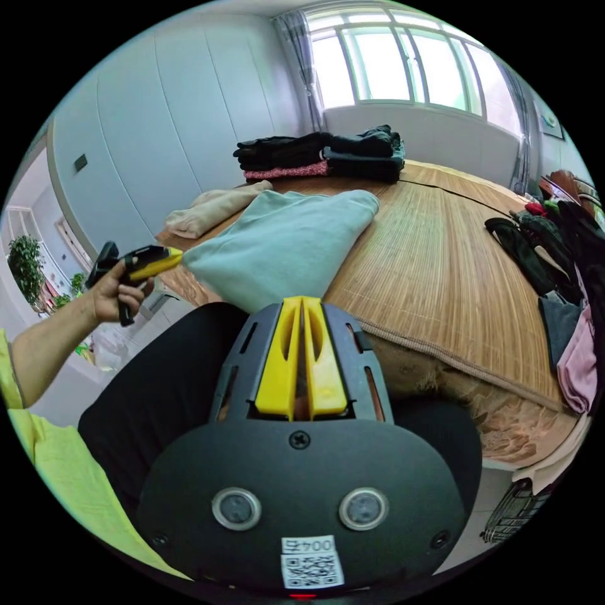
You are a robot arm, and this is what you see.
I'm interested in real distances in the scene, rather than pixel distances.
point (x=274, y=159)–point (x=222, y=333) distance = 31.3 inches
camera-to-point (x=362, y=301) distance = 7.5 inches
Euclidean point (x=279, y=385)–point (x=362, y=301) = 6.0 inches
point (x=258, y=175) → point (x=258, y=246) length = 30.8 inches
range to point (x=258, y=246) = 8.9 inches
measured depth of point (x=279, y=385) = 2.6 inches
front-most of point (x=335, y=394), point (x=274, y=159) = Point (x=335, y=394)
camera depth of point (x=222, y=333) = 7.9 inches
